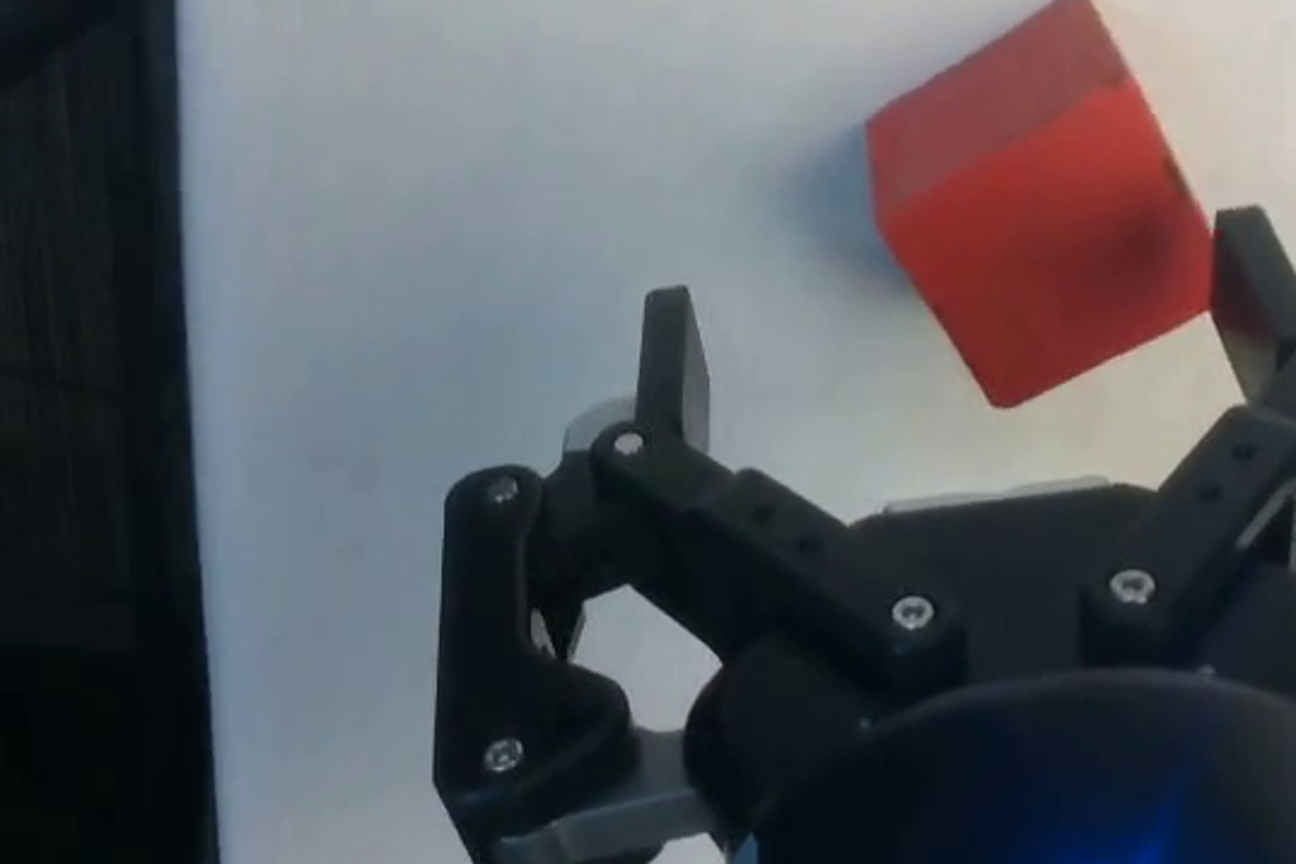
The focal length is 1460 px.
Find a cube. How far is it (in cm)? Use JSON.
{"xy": [1038, 199], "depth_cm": 25.2}
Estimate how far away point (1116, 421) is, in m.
0.337
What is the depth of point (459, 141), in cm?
30.3
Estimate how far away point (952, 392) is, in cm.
33.4
